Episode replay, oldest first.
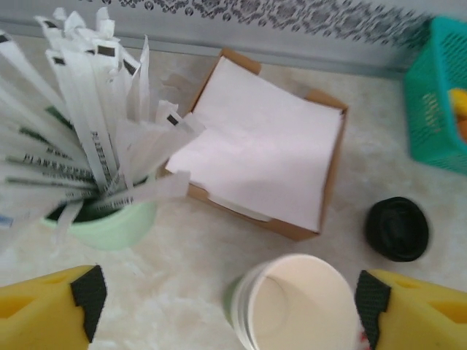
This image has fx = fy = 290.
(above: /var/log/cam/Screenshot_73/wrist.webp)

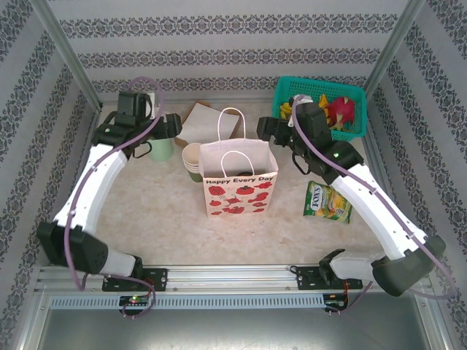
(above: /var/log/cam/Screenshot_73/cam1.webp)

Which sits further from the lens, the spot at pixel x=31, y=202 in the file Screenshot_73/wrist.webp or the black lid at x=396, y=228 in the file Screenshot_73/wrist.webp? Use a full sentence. Between the black lid at x=396, y=228 in the file Screenshot_73/wrist.webp and the spot at pixel x=31, y=202 in the file Screenshot_73/wrist.webp, the more distant from the lens is the black lid at x=396, y=228 in the file Screenshot_73/wrist.webp.
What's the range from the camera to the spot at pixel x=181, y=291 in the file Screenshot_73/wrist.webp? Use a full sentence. The image puts the spot at pixel x=181, y=291 in the file Screenshot_73/wrist.webp at a depth of 34.2 centimetres.
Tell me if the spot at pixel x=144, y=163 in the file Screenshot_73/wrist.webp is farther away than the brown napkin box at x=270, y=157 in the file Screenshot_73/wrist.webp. no
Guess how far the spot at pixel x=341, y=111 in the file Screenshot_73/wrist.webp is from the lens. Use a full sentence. Measured from the camera, the spot at pixel x=341, y=111 in the file Screenshot_73/wrist.webp is 43.2 centimetres away.
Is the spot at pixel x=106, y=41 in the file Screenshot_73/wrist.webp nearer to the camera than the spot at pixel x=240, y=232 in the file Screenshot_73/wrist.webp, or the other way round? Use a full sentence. Between the spot at pixel x=106, y=41 in the file Screenshot_73/wrist.webp and the spot at pixel x=240, y=232 in the file Screenshot_73/wrist.webp, the nearer to the camera turns out to be the spot at pixel x=106, y=41 in the file Screenshot_73/wrist.webp.
